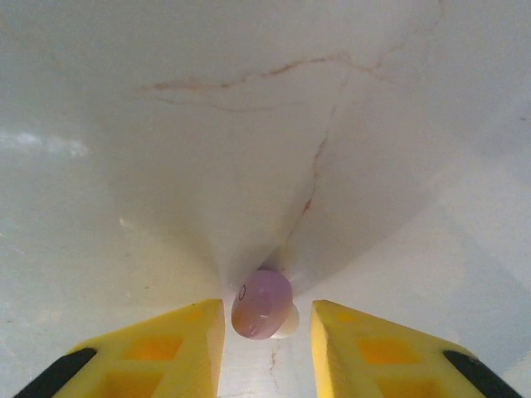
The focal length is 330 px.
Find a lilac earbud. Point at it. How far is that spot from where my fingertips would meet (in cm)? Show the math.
Where the fingertips would meet: pixel (268, 315), depth ~ 9.4 cm
Lilac earbud: pixel (263, 304), depth ~ 8.6 cm
Forward = object depth - fingertip depth = 8.6 - 9.4 = -0.8 cm
Right of the fingertips ~ -0.1 cm
Down from the fingertips ~ -0.6 cm
Straight-line distance = sqrt(forward**2 + right**2 + down**2) = sqrt((-0.8)**2 + (-0.1)**2 + (-0.6)**2) = 1.0 cm
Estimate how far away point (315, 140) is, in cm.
7.2
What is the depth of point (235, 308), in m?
0.09
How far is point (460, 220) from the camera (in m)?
0.10
